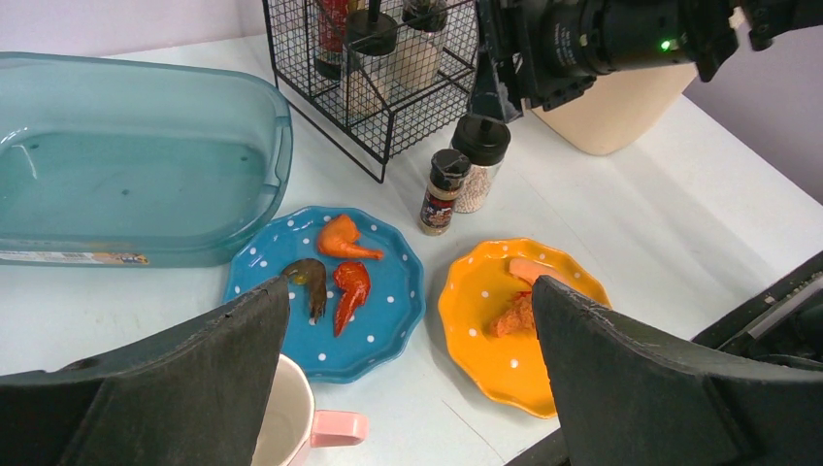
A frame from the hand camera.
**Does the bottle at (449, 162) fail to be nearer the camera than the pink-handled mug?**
yes

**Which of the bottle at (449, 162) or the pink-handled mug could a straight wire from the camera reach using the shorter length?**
the pink-handled mug

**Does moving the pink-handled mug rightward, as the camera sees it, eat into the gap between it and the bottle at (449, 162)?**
yes

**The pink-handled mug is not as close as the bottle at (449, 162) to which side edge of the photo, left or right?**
right

